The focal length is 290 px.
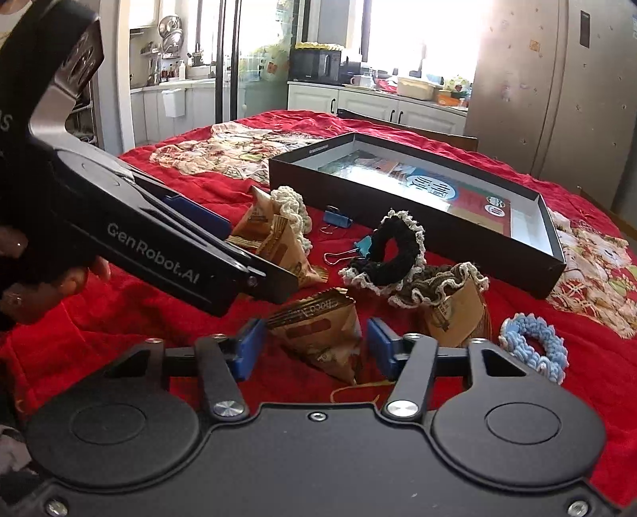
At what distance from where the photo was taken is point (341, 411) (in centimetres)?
5.7

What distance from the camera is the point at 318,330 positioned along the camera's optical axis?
0.419 feet

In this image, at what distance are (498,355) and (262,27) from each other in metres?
2.47

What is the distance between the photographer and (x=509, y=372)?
6.9 centimetres

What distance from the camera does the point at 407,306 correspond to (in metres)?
0.18

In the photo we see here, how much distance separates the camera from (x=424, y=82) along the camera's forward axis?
1697mm

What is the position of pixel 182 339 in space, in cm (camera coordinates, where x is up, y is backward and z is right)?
(-5.3, -15.8, -7.9)

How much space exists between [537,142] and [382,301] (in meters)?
1.45

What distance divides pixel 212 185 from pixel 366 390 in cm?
29.6

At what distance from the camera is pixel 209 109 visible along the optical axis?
2349 millimetres

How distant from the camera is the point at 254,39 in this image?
5.826 ft

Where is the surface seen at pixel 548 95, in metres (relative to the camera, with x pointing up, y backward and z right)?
(0.730, -0.925, 1.092)

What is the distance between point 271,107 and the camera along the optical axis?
87.59 inches

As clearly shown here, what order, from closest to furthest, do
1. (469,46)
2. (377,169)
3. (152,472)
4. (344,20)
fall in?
1. (152,472)
2. (377,169)
3. (469,46)
4. (344,20)

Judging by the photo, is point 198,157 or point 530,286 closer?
point 530,286

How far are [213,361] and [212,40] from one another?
12.844ft

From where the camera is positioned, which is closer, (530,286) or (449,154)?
(530,286)

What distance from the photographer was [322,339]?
128 mm

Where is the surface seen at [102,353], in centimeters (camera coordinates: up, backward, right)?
(-6.5, -14.2, -13.5)

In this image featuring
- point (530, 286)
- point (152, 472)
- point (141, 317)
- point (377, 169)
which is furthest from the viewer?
point (377, 169)

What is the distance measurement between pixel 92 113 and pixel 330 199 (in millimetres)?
1541

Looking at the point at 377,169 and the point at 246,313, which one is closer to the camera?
the point at 246,313

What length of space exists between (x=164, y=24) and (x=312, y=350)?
4.34 meters
